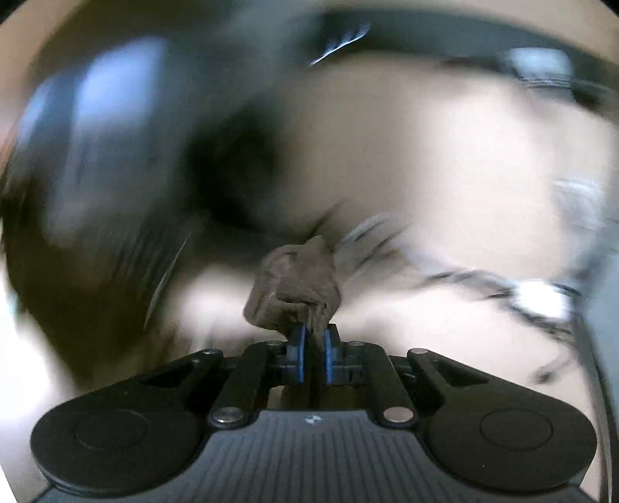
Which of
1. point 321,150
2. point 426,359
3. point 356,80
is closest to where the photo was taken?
point 426,359

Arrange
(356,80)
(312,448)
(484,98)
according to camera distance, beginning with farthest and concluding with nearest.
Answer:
(356,80)
(484,98)
(312,448)

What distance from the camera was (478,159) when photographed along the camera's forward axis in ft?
1.003

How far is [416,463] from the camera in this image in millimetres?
40

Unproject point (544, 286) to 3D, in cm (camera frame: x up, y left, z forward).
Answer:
(-2.6, -29.8, 28.6)

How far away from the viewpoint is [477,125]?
0.939 feet

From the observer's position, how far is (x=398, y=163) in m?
0.352

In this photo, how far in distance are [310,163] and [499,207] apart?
10.70 inches

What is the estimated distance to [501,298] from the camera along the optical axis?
33.4 centimetres

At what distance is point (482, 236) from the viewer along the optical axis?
348mm

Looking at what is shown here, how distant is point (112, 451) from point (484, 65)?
42.3 centimetres

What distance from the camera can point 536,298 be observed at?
0.940 feet

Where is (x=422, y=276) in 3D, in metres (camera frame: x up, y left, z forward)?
(-0.013, -0.149, 0.379)

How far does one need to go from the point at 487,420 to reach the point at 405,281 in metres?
0.338

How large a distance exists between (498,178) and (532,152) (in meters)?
0.062

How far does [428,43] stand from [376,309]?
0.335 meters

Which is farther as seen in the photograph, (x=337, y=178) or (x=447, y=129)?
(x=337, y=178)

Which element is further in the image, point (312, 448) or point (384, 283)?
point (384, 283)

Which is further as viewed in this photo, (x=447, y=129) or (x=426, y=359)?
(x=447, y=129)

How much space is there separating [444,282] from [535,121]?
0.846 feet

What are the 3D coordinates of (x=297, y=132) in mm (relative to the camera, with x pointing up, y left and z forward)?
(193, 25, 380)

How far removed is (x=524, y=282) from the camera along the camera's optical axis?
13.37 inches

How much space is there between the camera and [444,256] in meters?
0.381
